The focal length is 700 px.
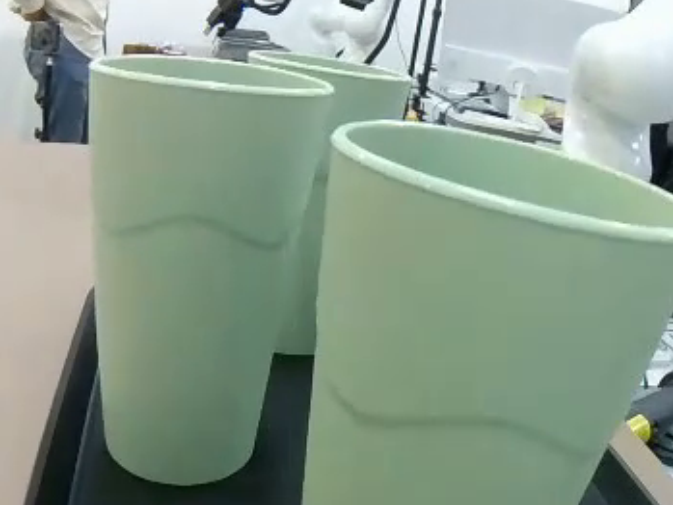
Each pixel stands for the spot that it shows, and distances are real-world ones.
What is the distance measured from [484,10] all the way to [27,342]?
224.2 centimetres

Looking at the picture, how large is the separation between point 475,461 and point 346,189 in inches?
2.36

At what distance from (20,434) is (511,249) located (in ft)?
0.806

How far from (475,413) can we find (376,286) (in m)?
0.031

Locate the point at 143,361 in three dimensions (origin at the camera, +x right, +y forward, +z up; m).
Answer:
(-0.069, 0.240, -0.038)

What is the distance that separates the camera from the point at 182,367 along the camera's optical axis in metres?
0.240

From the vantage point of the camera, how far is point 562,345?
123mm

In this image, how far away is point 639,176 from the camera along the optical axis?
0.722 m

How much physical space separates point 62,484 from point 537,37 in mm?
2263

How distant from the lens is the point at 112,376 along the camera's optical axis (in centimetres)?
25.2

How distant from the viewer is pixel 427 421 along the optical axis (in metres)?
0.133

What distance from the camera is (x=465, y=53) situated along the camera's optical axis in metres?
2.404

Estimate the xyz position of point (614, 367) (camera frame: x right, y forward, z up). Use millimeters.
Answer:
(54, 128, -22)

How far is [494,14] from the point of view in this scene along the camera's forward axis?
2274 millimetres

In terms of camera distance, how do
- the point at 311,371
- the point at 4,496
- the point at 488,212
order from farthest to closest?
the point at 311,371, the point at 4,496, the point at 488,212

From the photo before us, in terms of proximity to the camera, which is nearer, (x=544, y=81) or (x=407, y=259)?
(x=407, y=259)

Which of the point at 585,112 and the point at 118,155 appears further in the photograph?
the point at 585,112

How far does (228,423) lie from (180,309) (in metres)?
0.058

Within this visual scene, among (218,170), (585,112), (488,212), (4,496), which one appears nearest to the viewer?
(488,212)

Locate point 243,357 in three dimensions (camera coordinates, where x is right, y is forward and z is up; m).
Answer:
(-0.034, 0.250, -0.038)

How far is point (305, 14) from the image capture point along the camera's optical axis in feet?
9.000

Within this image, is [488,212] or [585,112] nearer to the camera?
[488,212]

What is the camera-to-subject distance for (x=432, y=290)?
12.5 cm
